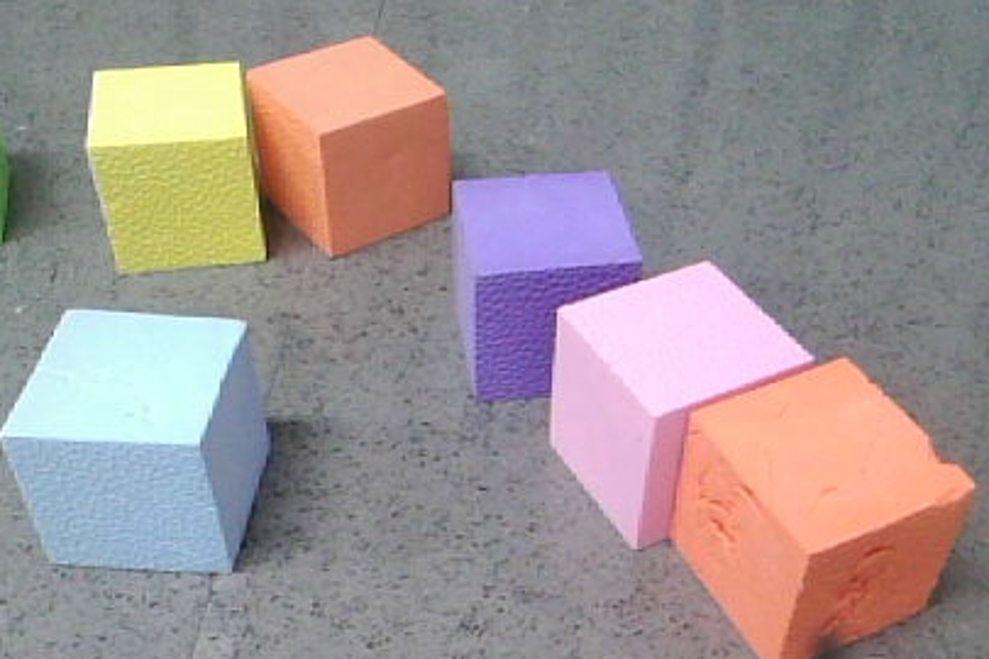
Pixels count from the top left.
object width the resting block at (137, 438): 8.9 centimeters
